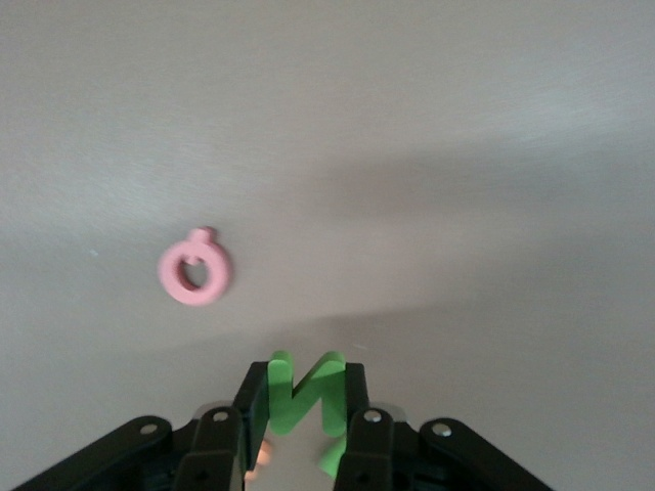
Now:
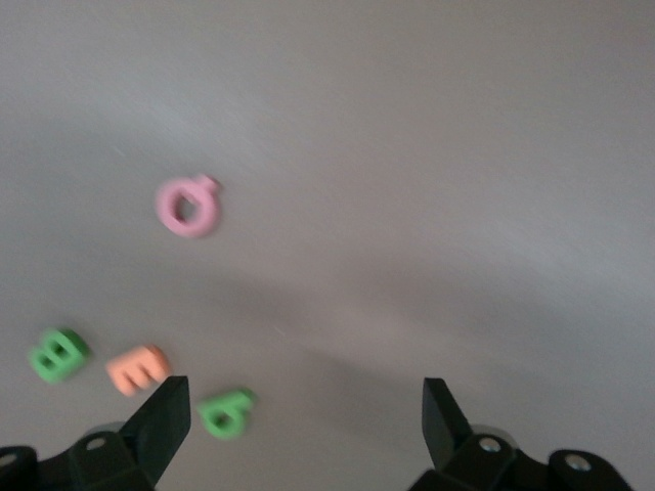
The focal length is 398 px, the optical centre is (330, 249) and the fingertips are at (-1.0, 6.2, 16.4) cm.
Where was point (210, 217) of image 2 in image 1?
[221, 268]
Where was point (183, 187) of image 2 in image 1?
[181, 253]
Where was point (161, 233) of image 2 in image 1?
[182, 312]
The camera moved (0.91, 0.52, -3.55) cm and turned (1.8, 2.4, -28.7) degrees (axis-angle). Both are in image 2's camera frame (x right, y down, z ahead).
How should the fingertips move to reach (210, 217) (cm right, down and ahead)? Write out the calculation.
Match in image 1: (221, 268)
Lens distortion: small
Corrected for the turn = (221, 268) rotated by (-1.8, -2.4, 28.7) degrees = (205, 221)
Disparity in x = 205 - 210 = -5 px, too small to triangulate
Estimated depth ≈ 23.2 cm
Right of the camera = (x - centre x) * depth / focal length = (210 - 330) * 23.2 / 398 = -7.0 cm
Down from the camera = (y - centre y) * depth / focal length = (217 - 249) * 23.2 / 398 = -1.9 cm
From the fingertips = (right, down, depth) - fingertips = (-7.0, -1.9, 23.2) - (-1.0, 6.2, 16.4) = (-6.0, -8.1, 6.8) cm
Between the fingers? no
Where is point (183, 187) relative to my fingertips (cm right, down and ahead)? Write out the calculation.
Match in image 1: (181, 253)
Lens distortion: small
Corrected for the turn = (181, 253) rotated by (-1.8, -2.4, 28.7) degrees = (176, 188)
Disparity in x = 176 - 183 = -7 px, too small to triangulate
Estimated depth ≈ 23.0 cm
Right of the camera = (x - centre x) * depth / focal length = (183 - 330) * 23.0 / 398 = -8.5 cm
Down from the camera = (y - centre y) * depth / focal length = (187 - 249) * 23.0 / 398 = -3.6 cm
From the fingertips = (right, down, depth) - fingertips = (-8.5, -3.6, 23.0) - (-1.0, 6.2, 16.4) = (-7.5, -9.8, 6.6) cm
Between the fingers? no
